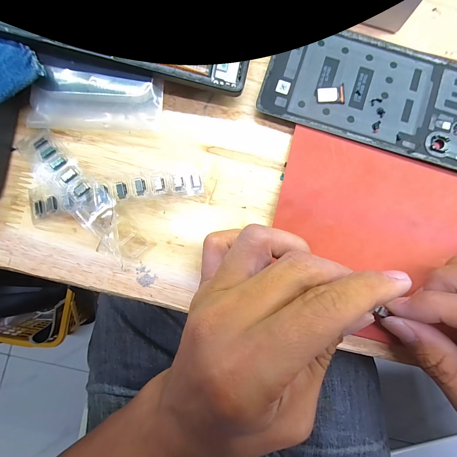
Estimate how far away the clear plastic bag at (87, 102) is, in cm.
15.7
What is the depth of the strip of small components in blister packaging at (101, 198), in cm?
15.0
